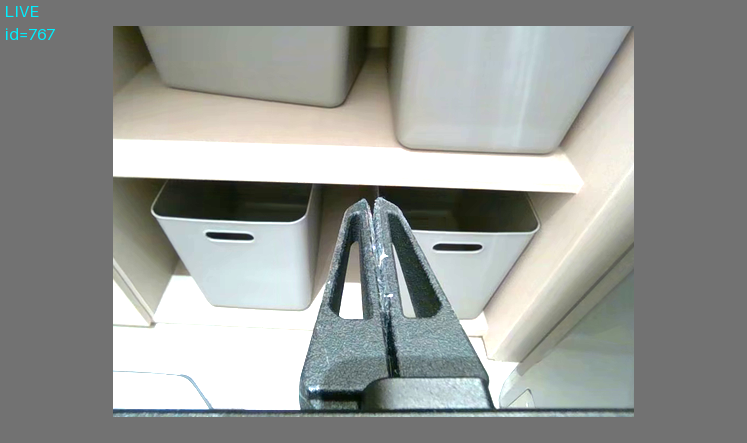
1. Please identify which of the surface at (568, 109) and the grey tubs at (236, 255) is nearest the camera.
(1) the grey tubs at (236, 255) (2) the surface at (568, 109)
2
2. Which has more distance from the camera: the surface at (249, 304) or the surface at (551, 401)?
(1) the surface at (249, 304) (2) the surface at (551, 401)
1
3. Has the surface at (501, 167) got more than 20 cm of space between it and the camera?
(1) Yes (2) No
1
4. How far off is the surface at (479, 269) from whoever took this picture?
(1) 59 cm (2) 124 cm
1
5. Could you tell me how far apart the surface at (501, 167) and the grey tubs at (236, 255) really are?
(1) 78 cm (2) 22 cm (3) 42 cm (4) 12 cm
3
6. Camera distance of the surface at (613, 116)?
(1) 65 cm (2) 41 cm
2
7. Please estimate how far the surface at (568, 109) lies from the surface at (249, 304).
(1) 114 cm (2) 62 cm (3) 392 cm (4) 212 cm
2
